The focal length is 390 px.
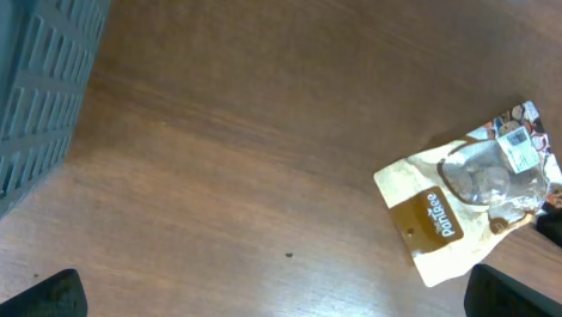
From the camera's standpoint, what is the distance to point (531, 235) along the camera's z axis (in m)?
0.523

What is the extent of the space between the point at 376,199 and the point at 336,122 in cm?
10.6

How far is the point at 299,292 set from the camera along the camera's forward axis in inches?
18.22

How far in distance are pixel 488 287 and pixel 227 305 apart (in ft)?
1.314

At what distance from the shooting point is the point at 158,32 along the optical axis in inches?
15.77

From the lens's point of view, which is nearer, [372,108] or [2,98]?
[2,98]

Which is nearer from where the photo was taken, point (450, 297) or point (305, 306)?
point (305, 306)

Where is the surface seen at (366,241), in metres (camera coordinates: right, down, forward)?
(0.104, 0.100, 0.473)

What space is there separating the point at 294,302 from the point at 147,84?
29.8cm

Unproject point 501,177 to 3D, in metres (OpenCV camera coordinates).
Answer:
(0.273, 0.024, 0.479)

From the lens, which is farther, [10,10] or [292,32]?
[292,32]

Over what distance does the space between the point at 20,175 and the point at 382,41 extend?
38.1cm

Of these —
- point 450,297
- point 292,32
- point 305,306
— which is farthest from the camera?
point 450,297

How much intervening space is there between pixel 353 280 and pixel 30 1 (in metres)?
0.427

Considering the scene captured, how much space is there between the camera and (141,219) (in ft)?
1.368

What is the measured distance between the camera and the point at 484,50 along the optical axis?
0.480 metres

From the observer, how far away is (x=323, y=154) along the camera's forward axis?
451mm

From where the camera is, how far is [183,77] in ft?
1.346

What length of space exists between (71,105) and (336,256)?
1.068 feet

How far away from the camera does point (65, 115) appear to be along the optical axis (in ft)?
1.040

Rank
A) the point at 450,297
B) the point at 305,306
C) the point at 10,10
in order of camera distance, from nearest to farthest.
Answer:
the point at 10,10 → the point at 305,306 → the point at 450,297

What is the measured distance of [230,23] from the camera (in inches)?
16.32

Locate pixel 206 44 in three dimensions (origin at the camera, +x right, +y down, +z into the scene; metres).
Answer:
(-0.080, -0.121, 0.411)
